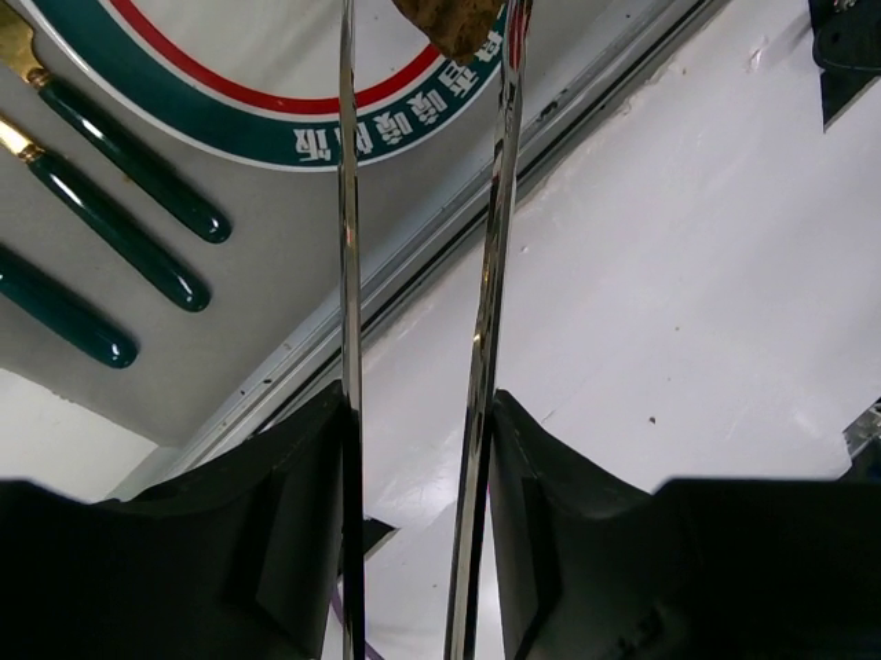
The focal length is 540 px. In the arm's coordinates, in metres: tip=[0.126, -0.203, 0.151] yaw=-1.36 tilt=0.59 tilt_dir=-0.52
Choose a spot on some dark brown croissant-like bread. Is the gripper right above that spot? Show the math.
Dark brown croissant-like bread: at (457, 26)
Going straight down, the gripper lands at: (314, 255)
Offset right in the image ≈ 0.047 m
Offset up in the image ≈ 0.095 m
Image right, in the arm's axes = (cos(yaw), sin(yaw)) = (cos(-1.36), sin(-1.36)) = (0.209, -0.978)
Image up, in the arm's axes = (-sin(yaw), cos(yaw)) = (0.978, 0.209)
Move = offset right × image right + offset up × image up = 0.047 × (0.209, -0.978) + 0.095 × (0.978, 0.209) = (0.103, -0.026) m
Target = tip + move = (0.126, -0.203) + (0.103, -0.026) = (0.229, -0.229) m
Length of the move = √(0.103² + (-0.026)²) = 0.106 m
Lined up (within 0.02 m)? 0.106 ≥ 0.02, so no
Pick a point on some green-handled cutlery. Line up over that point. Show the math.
Green-handled cutlery: at (84, 198)
Going straight down, the gripper lands at: (314, 255)
Offset right in the image ≈ -0.089 m
Offset up in the image ≈ 0.035 m
Image right, in the arm's axes = (cos(yaw), sin(yaw)) = (cos(-1.36), sin(-1.36)) = (0.209, -0.978)
Image up, in the arm's axes = (-sin(yaw), cos(yaw)) = (0.978, 0.209)
Move = offset right × image right + offset up × image up = -0.089 × (0.209, -0.978) + 0.035 × (0.978, 0.209) = (0.016, 0.094) m
Target = tip + move = (0.126, -0.203) + (0.016, 0.094) = (0.142, -0.109) m
Length of the move = √(0.016² + 0.094²) = 0.095 m
Lined up to begin with (within 0.02 m)? 0.095 ≥ 0.02, so no
